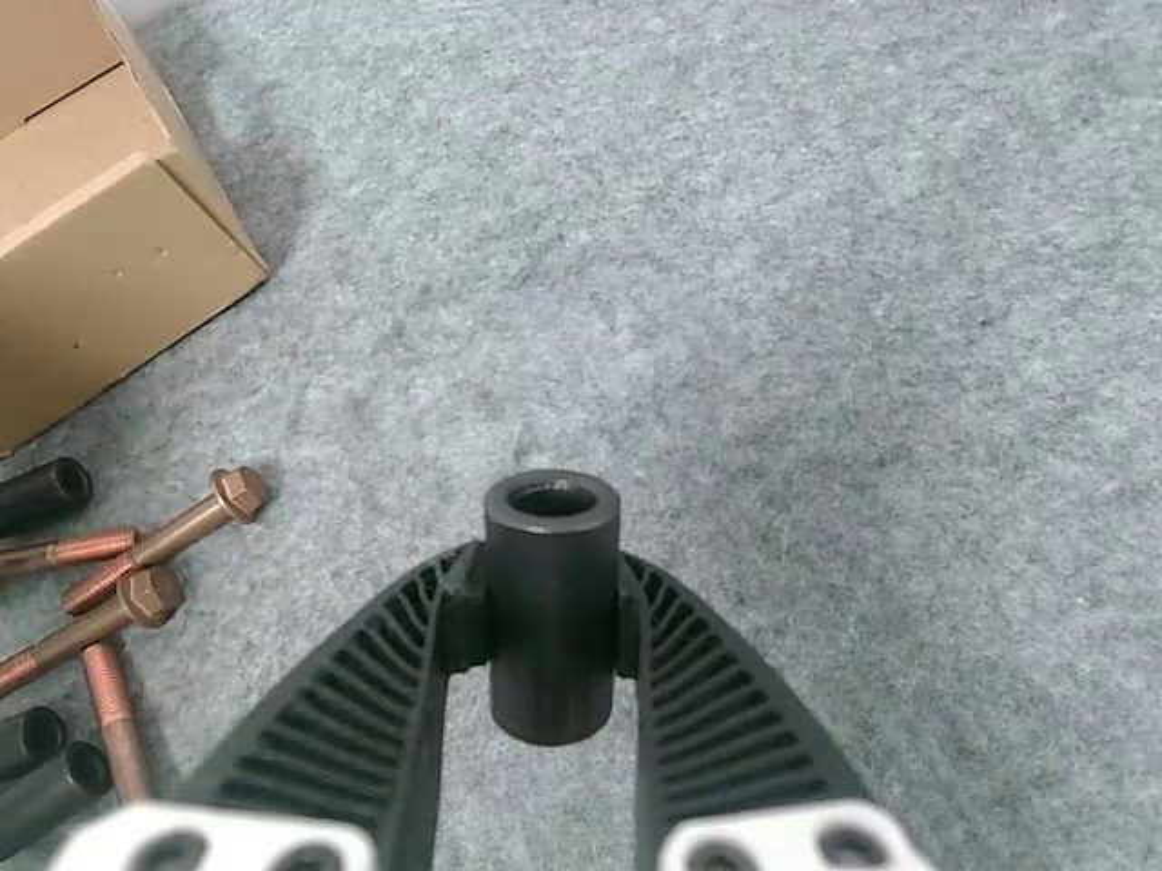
Q1. What's the minimum gripper opening that fits around the upright black sleeve at x=551, y=637?
A1. 1.9 cm.

Q2. Compute the depth of the upright black sleeve at x=551, y=637 in camera coordinates.
A2. 11.9 cm.

Q3. How big is the upright black sleeve at x=551, y=637 along its longest side?
A3. 4.1 cm.

